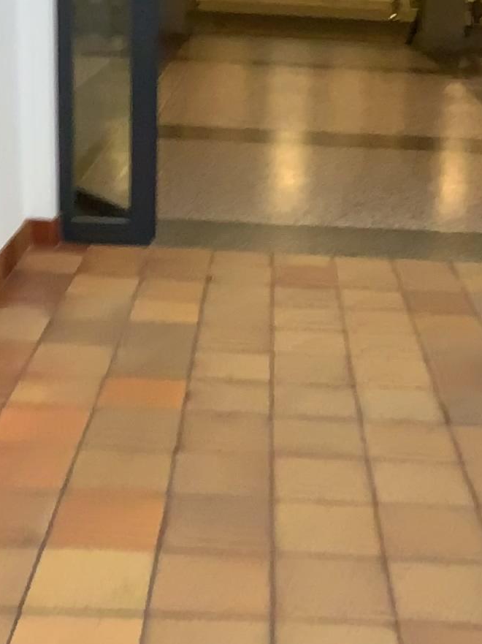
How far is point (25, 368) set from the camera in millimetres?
3586

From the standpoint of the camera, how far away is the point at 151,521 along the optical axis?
274 centimetres

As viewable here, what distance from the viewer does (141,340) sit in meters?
3.86

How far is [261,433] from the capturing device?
3.20m

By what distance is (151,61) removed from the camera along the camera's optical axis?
15.7 ft

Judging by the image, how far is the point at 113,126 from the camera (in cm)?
490

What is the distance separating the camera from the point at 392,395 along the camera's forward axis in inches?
137

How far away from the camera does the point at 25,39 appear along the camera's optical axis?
14.8ft

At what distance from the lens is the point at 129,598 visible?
7.99ft

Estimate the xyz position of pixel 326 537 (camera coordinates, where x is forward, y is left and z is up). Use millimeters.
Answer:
(2690, -198, -493)
